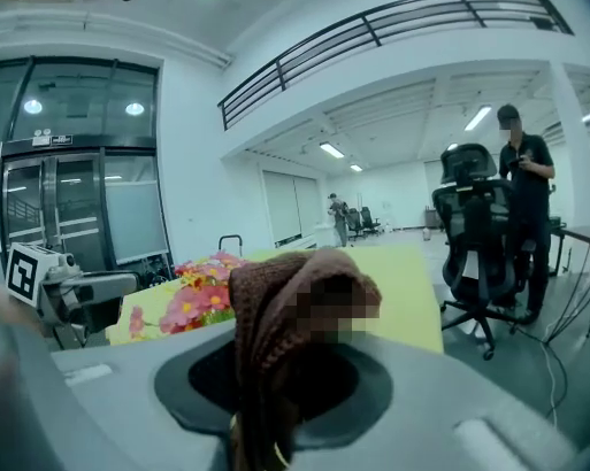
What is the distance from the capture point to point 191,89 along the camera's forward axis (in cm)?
243.3

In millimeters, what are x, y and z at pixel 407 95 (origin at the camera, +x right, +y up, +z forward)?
(1835, 2179, 2055)

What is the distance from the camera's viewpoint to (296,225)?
18.343ft

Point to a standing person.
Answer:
[523,195]

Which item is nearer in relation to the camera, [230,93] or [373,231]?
[230,93]

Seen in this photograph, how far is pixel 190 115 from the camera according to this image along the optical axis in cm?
250.0

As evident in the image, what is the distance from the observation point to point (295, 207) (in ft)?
18.281

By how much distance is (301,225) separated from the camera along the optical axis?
5.867m

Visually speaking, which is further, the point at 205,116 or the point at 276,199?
the point at 276,199

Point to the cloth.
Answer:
(288, 306)

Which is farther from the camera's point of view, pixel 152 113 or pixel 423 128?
pixel 423 128

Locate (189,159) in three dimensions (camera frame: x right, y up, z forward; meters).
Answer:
(-1.849, 1.361, 2.574)

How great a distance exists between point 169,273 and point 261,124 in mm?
3018

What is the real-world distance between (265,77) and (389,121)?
250.8 centimetres

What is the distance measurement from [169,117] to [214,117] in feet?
3.204

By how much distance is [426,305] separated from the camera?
332mm

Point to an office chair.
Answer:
(472, 237)

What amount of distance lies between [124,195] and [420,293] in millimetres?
3439

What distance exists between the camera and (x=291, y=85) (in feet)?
7.044

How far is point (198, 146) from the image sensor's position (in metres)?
2.705
